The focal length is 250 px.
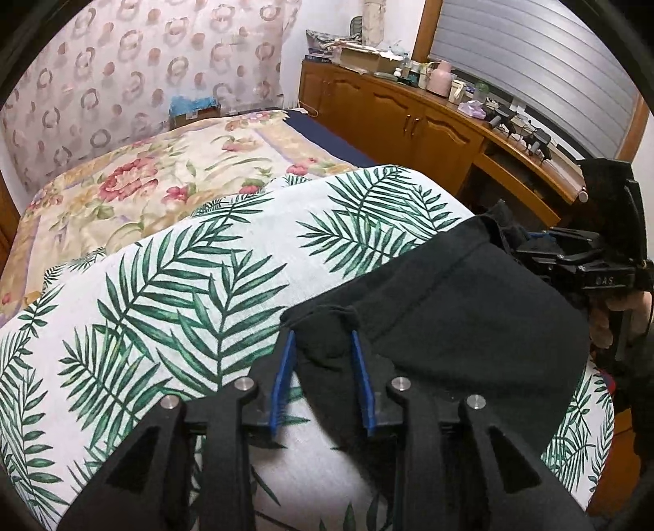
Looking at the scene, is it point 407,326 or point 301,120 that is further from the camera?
point 301,120

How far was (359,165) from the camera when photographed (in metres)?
0.810

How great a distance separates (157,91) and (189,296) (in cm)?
179.9

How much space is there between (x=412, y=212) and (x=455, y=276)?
0.313 feet

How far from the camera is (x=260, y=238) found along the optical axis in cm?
17.2

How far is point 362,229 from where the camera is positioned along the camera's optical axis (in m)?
0.195

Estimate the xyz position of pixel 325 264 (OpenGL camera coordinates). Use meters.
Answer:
(0.001, 0.005, -0.167)

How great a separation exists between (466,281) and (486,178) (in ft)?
4.597

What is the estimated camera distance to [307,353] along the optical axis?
0.118 meters

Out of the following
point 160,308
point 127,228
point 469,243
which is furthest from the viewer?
point 127,228

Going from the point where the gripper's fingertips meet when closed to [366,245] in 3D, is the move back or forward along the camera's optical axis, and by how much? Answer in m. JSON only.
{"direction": "forward", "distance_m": 0.053}

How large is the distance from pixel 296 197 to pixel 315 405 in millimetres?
159

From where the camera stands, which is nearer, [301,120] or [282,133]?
[282,133]

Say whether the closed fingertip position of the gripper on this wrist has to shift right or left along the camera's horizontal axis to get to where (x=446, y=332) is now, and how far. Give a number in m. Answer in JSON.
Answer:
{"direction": "right", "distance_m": 0.067}

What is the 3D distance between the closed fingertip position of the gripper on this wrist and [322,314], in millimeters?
15

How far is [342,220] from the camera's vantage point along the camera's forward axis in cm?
19.7

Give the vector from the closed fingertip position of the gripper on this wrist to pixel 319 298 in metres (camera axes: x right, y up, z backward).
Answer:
(-0.003, 0.020, -0.003)

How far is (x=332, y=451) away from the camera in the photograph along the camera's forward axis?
9.9cm

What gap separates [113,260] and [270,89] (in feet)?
6.339

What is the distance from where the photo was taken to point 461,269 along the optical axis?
14.9cm

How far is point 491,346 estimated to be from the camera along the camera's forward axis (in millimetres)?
114

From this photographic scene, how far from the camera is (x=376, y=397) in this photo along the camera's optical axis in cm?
7.4

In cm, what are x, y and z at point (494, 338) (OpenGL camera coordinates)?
(9.8, -3.9, -11.7)

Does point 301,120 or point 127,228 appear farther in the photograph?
point 301,120

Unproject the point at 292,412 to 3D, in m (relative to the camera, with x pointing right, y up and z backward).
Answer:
(-0.016, -0.069, -0.109)

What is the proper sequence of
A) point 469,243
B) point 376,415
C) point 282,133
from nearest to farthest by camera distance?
point 376,415 < point 469,243 < point 282,133

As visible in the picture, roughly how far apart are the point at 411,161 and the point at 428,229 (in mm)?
1194
